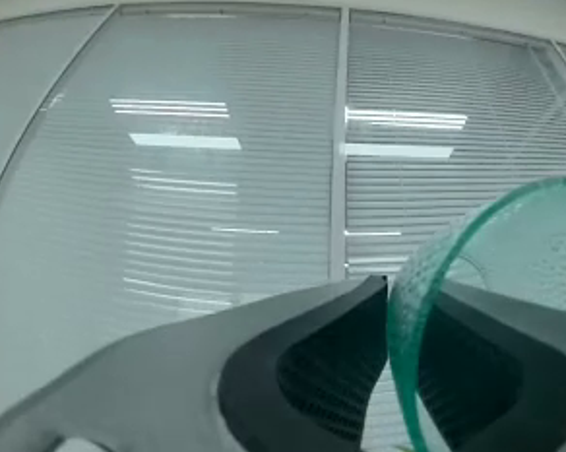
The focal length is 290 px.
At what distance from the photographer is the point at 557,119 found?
69.5 centimetres

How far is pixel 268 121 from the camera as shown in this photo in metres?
0.832

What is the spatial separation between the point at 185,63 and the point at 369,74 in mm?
648

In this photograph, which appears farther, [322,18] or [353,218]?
[322,18]

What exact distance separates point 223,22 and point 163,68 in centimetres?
32.1

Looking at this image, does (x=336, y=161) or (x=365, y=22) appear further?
(x=365, y=22)

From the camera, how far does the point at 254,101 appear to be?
86.6 cm

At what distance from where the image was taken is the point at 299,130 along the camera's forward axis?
0.807 meters

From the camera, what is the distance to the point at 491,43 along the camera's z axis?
0.864 meters

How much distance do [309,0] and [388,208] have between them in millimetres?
972

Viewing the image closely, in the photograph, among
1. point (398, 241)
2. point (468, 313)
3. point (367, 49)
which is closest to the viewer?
point (468, 313)

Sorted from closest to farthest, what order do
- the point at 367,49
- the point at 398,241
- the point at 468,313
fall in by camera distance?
the point at 468,313 → the point at 398,241 → the point at 367,49

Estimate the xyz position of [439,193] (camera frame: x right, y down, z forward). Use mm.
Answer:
(399, -72, 691)

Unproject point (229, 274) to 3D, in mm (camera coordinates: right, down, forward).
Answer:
(-117, 106, 697)

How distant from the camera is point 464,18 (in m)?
0.916

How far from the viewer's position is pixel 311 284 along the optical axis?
0.664 meters

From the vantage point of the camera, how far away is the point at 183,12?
3.642 ft

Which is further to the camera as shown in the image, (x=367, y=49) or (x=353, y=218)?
(x=367, y=49)

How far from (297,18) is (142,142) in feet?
2.459

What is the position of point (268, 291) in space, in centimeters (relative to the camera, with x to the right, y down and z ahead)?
(-3.3, 14.0, 67.2)

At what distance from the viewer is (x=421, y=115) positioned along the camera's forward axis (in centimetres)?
78.0

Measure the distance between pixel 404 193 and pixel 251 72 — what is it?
0.632m

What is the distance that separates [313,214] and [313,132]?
0.244 metres
